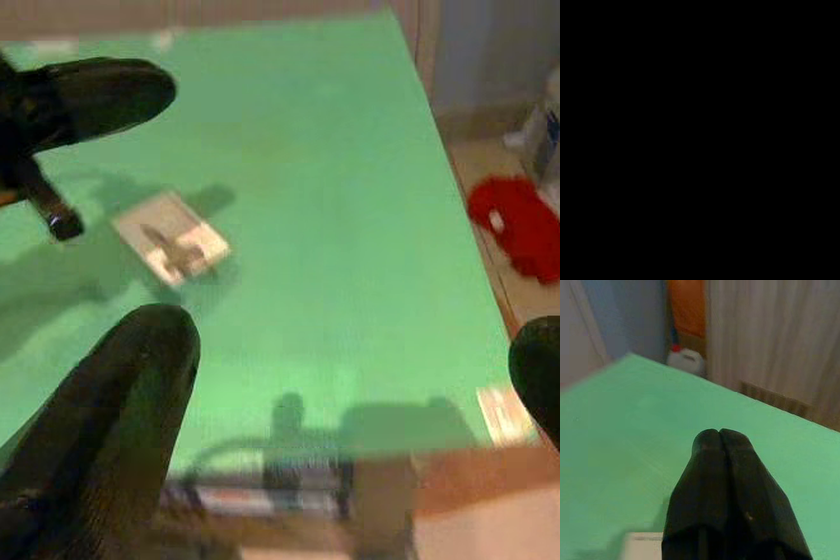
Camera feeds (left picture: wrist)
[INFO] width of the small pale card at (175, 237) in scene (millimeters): 52
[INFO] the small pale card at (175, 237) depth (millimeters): 351
